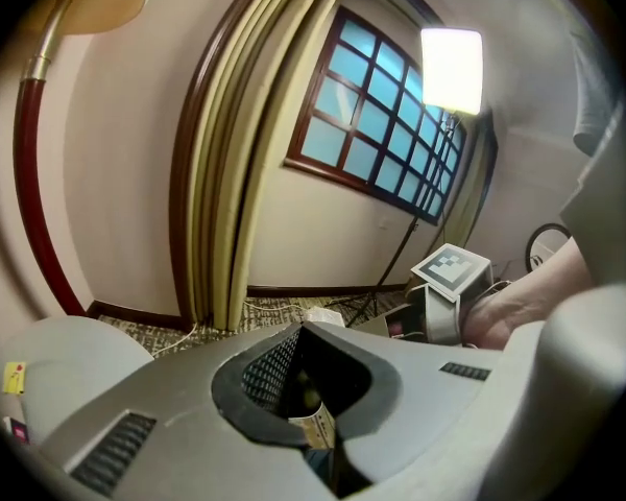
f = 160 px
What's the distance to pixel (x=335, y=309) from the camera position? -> It's about 49.6 in away.
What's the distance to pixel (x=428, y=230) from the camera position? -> It's about 61.4 in away.
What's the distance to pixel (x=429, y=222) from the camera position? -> It's about 59.4 in away.
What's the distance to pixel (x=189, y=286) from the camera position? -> It's about 23.8 in away.
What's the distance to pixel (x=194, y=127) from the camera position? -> It's about 12.9 in away.
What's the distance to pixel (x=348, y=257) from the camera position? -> It's about 49.1 in away.
